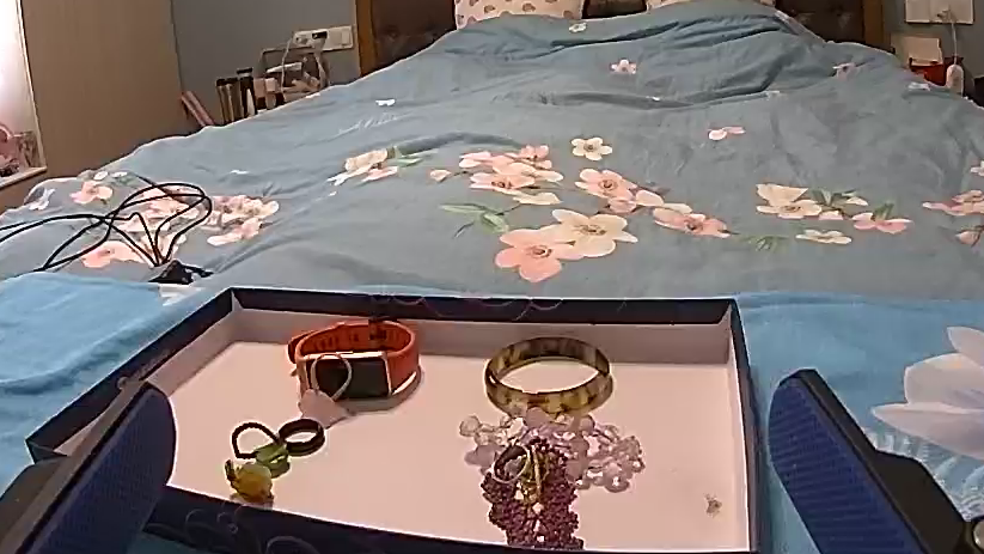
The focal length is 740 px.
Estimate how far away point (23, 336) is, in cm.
44.7
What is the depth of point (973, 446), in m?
0.245
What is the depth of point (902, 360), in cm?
32.0
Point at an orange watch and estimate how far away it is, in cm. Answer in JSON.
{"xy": [354, 360], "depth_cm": 35.0}
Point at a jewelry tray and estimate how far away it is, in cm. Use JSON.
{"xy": [387, 506], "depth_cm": 27.4}
